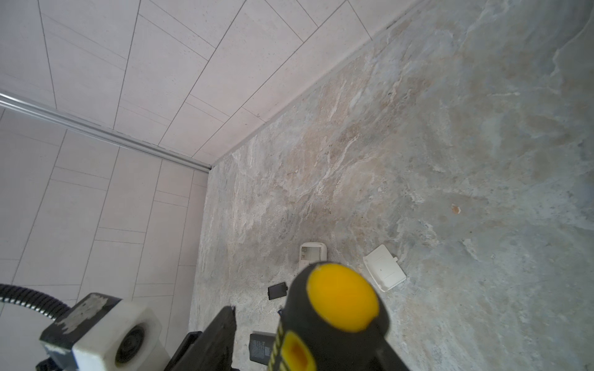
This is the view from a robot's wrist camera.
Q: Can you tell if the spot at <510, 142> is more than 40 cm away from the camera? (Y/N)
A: N
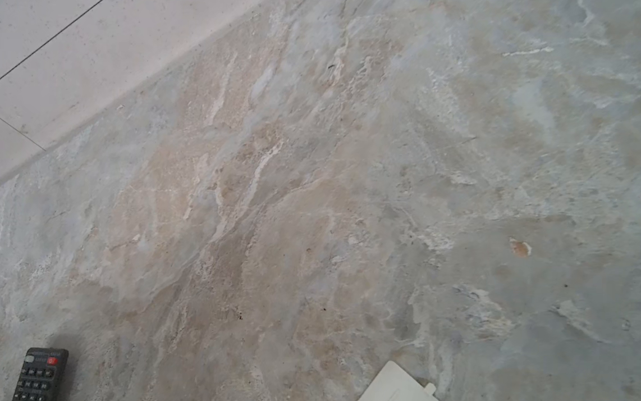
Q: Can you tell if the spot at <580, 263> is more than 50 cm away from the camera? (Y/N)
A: N
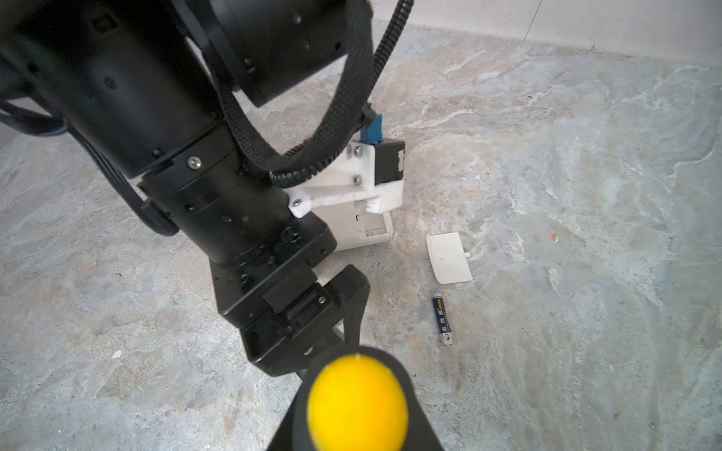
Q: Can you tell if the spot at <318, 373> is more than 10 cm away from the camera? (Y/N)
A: N
